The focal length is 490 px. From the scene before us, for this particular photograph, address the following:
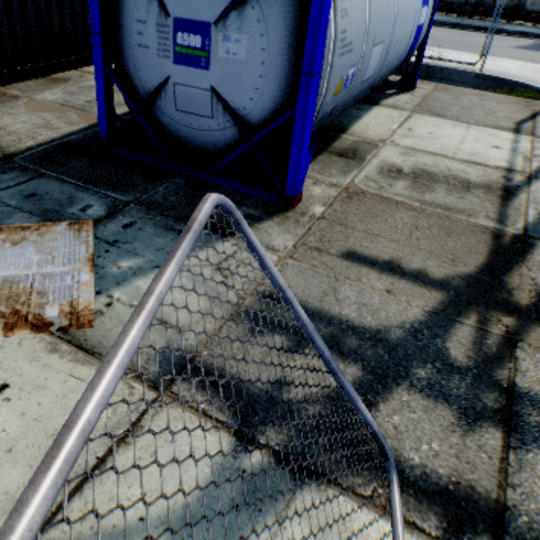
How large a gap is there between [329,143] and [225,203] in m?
5.54

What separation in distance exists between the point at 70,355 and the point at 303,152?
10.4 feet

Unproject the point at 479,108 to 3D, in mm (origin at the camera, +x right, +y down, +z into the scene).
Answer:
(4174, -3278, 9939)

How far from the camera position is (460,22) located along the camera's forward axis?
21.9 meters

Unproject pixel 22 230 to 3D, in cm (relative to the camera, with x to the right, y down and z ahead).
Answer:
(-247, -40, 463)

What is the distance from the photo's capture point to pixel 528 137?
28.4 ft

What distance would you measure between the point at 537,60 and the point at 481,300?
50.8 ft

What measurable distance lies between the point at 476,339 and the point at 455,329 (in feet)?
0.56

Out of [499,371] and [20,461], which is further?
[499,371]

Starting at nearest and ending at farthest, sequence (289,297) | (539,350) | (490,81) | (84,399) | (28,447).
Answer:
(84,399) → (289,297) → (28,447) → (539,350) → (490,81)

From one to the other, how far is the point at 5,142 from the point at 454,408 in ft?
20.5

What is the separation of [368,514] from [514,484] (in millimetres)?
942

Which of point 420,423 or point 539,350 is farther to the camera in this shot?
point 539,350

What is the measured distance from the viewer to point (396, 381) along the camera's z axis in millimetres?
3641

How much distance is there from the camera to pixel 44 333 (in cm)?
357

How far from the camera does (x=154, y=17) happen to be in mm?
5187

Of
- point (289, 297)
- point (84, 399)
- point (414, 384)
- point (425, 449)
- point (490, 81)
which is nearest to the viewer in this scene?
point (84, 399)

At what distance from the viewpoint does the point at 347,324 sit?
4074 millimetres

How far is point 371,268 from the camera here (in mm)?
4784

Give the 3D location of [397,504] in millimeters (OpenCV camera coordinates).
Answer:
(686, 1272, 2858)

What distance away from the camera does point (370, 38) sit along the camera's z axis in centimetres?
629

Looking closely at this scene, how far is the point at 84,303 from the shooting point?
389cm
